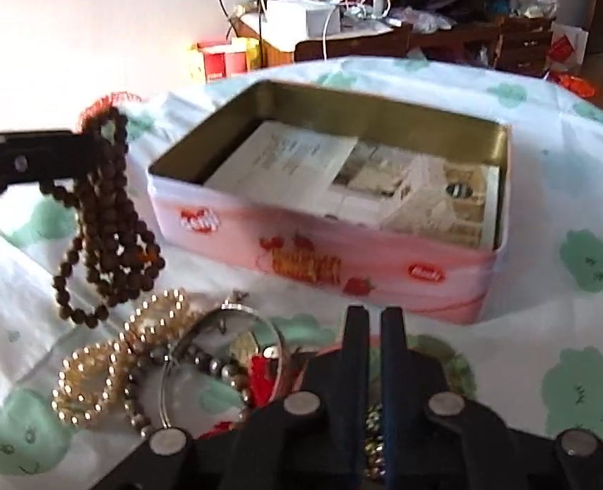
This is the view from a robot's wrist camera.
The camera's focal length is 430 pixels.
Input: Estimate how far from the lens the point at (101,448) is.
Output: About 6.1 in.
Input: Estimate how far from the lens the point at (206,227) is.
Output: About 9.1 in.
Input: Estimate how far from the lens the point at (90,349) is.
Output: About 7.3 in.
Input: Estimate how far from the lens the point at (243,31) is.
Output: About 55.8 in.
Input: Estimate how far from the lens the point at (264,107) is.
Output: About 13.4 in.
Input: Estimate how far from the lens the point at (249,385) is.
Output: About 6.7 in.
